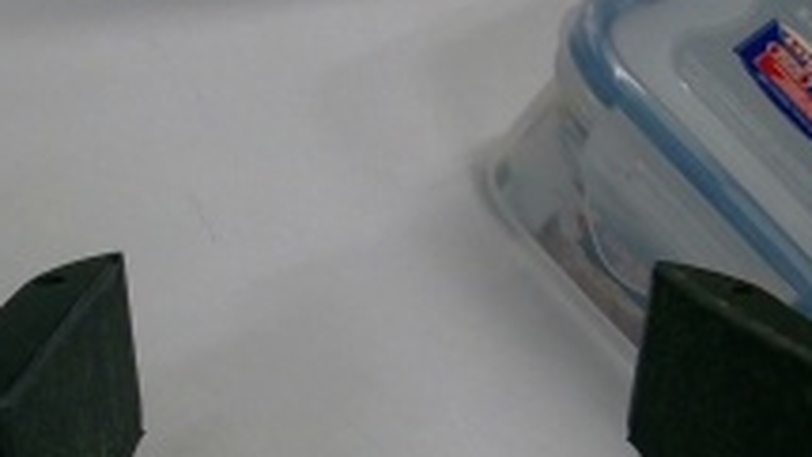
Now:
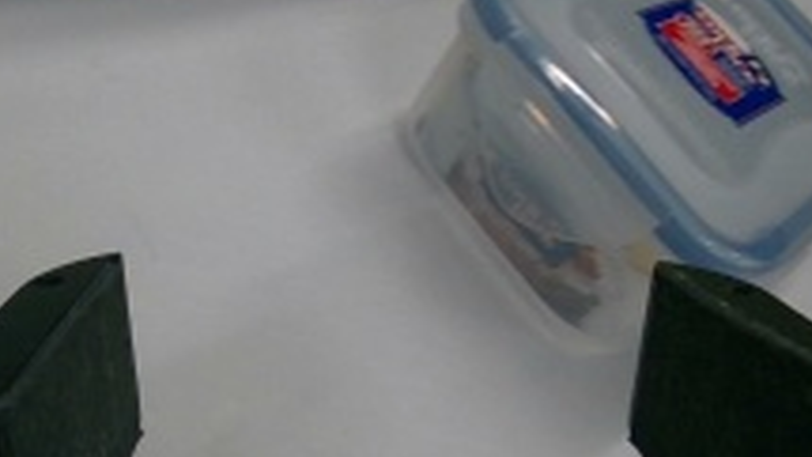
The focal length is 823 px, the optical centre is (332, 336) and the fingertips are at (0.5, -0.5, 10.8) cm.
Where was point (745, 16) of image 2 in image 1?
out of view
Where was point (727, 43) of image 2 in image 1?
out of view
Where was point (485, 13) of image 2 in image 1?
[590, 69]
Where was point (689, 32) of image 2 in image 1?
[783, 64]
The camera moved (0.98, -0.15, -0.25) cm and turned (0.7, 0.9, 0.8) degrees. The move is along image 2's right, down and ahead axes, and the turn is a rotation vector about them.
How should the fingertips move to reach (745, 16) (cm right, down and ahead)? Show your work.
Same point in image 1: out of view, so can't triangulate
Estimated depth: about 21.8 cm
Right of the camera: about 11.1 cm
Down from the camera: about -8.6 cm
Offset = (right, down, depth) - fingertips = (11.1, -8.6, 21.8) - (0.5, -0.5, 10.8) = (10.6, -8.1, 11.0) cm
Between the fingers? no
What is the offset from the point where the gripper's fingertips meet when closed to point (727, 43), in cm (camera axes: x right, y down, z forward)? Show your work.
Same point in image 1: out of view, so can't triangulate
Estimated depth: about 20.4 cm
Right of the camera = (x - centre x) * depth / focal length = (727 - 332) * 20.4 / 823 = 9.8 cm
Down from the camera = (y - centre y) * depth / focal length = (43 - 336) * 20.4 / 823 = -7.3 cm
Offset = (right, down, depth) - fingertips = (9.8, -7.3, 20.4) - (0.5, -0.5, 10.8) = (9.3, -6.8, 9.6) cm
Between the fingers? no
